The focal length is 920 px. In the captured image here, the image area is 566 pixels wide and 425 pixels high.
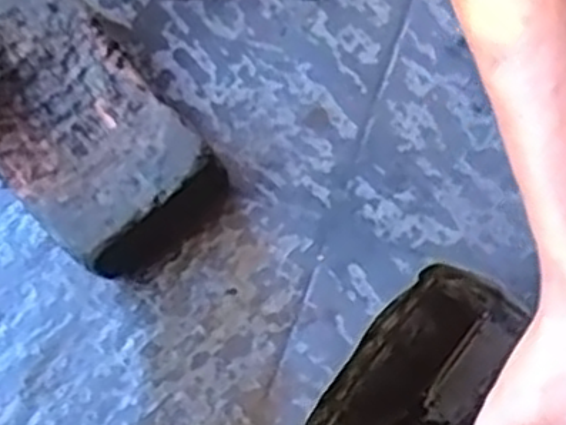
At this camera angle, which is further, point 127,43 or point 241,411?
point 127,43

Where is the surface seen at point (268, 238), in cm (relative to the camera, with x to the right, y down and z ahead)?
(-0.7, 1.7, 60.0)

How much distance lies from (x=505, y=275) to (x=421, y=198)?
74 mm

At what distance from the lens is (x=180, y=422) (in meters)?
0.58

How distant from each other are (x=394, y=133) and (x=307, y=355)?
15.6 cm

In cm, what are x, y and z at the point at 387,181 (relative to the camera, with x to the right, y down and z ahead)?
(6.9, -2.0, 59.6)

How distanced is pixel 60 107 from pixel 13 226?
0.274 feet

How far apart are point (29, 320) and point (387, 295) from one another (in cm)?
22.7

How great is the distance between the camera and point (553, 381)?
1.183 feet

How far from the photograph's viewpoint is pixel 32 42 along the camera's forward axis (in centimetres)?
60.6

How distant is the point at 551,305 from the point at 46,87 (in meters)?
0.37

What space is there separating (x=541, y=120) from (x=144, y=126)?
0.955 feet

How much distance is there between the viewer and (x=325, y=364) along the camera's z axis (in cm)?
57.7

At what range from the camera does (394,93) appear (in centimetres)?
61.1

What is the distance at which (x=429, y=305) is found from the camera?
55.5 centimetres

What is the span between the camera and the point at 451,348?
1.825 feet

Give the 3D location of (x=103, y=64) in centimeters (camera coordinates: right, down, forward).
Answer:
(-10.8, -9.1, 60.5)

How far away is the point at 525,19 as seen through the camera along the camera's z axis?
35.9 cm

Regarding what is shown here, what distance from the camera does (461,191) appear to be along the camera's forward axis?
0.59m
